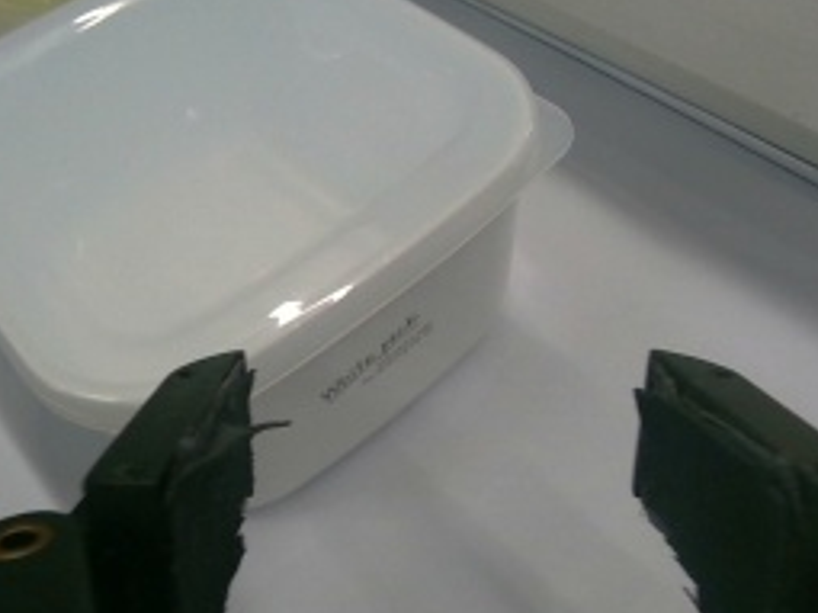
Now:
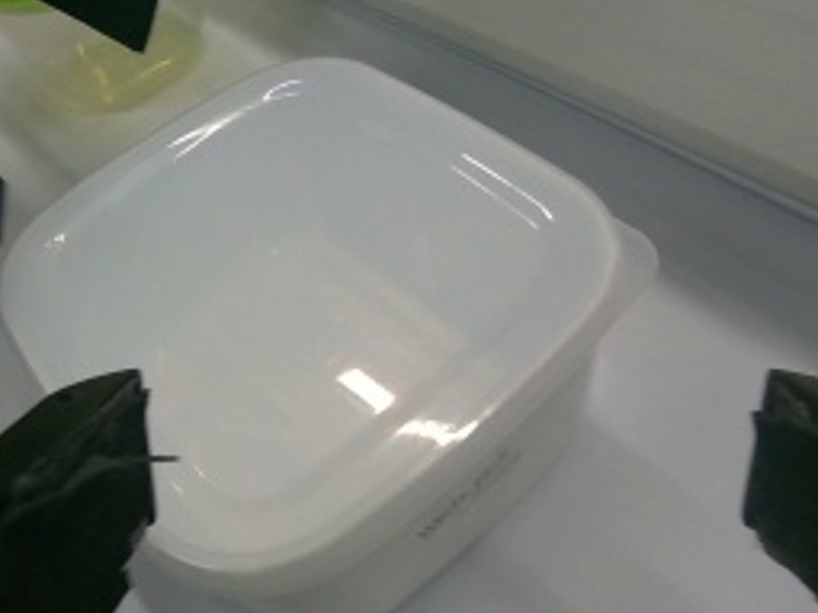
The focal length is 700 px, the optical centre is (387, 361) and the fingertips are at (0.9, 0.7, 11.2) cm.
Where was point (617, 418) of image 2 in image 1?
[536, 317]
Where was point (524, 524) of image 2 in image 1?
[435, 414]
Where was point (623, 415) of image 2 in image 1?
[543, 315]
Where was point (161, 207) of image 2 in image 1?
[66, 75]
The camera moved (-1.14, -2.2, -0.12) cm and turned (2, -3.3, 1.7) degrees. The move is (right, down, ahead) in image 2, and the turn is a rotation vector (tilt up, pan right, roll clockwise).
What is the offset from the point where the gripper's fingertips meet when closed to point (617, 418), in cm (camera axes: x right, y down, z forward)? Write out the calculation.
Match in image 1: (536, 317)
Lens distortion: small
Without the rotation = (536, 317) rotated by (-2, 3.3, -1.7) degrees = (577, 336)
Shift in y = 336 - 418 = -82 px
Pixels from centre = 336 - 361 = -25 px
Depth = (focal length * move down - pixels from centre * move ahead) / shift = (700 * (-2.2) - (-25) * (-0.12)) / (-82) = (-1540 - 3) / (-82) = -1543 / (-82) = 18.8 cm
Right of the camera = (x - centre x) * depth / focal length = (617 - 387) * 18.8 / 700 = 6.2 cm
Down from the camera = (y - centre y) * depth / focal length = (418 - 361) * 18.8 / 700 = 1.5 cm
From the fingertips = (right, down, depth) - fingertips = (6.2, 1.5, 18.8) - (0.9, 0.7, 11.2) = (5.3, 0.8, 7.6) cm
Between the fingers? no
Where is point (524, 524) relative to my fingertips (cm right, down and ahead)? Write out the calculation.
Match in image 1: (435, 414)
Lens distortion: small
Without the rotation = (435, 414) rotated by (-2, 3.3, -1.7) degrees = (478, 437)
Shift in y = 437 - 524 = -87 px
Pixels from centre = 437 - 361 = 76 px
Depth = (focal length * move down - pixels from centre * move ahead) / shift = (700 * (-2.2) - 76 * (-0.12)) / (-87) = (-1540 - (-9.12)) / (-87) = -1530.88 / (-87) = 17.6 cm
Right of the camera = (x - centre x) * depth / focal length = (524 - 387) * 17.6 / 700 = 3.4 cm
Down from the camera = (y - centre y) * depth / focal length = (524 - 361) * 17.6 / 700 = 4.1 cm
From the fingertips = (right, down, depth) - fingertips = (3.4, 4.1, 17.6) - (0.9, 0.7, 11.2) = (2.5, 3.4, 6.4) cm
Between the fingers? no
